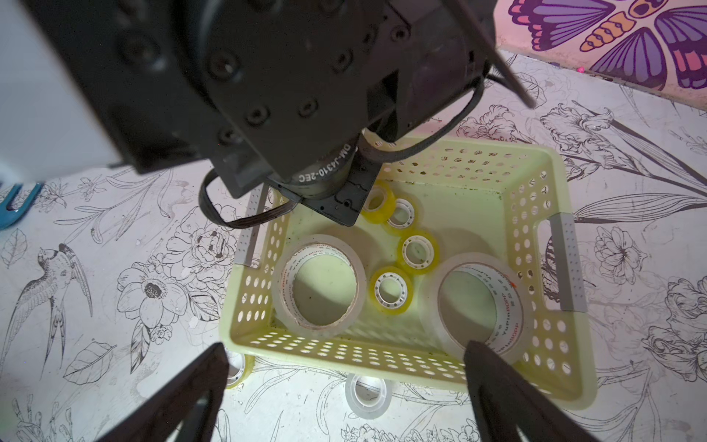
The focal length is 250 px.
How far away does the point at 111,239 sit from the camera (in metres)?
0.327

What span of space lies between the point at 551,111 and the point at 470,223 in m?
0.208

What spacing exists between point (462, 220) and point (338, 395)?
0.235 meters

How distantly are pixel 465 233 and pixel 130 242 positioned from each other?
0.429 meters

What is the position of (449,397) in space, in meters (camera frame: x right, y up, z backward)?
(0.107, -0.175, -0.259)

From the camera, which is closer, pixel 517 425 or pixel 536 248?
pixel 517 425

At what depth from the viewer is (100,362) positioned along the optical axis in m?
0.283

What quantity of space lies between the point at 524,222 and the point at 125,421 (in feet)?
1.074

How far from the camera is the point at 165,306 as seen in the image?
299mm

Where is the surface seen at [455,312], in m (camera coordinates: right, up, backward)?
(0.122, -0.100, -0.279)

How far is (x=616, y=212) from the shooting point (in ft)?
1.008

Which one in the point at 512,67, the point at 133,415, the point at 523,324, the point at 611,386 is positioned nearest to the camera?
the point at 133,415

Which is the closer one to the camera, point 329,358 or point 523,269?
point 329,358

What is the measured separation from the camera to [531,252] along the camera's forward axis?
25.7cm

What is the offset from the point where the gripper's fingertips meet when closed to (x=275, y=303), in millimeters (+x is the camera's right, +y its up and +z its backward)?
(-71, -29, -150)

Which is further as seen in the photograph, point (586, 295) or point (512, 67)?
point (512, 67)

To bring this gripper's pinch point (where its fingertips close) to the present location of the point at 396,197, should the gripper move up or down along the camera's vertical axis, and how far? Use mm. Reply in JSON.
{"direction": "up", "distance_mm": 75}

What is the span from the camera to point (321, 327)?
23.9 cm

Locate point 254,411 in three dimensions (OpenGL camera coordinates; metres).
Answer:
(-0.097, -0.191, -0.262)

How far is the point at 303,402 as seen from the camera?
26.2cm

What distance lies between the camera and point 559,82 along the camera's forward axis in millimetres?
369

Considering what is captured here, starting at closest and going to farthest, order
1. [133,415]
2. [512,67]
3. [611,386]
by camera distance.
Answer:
[133,415] < [611,386] < [512,67]

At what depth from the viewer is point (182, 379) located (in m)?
0.076

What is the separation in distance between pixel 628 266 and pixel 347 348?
0.335m

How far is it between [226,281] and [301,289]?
9.5 centimetres

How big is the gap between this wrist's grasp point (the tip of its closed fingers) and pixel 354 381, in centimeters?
18.9

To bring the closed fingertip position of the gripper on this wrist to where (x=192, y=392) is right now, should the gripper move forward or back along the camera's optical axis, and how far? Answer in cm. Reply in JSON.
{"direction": "back", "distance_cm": 1.8}
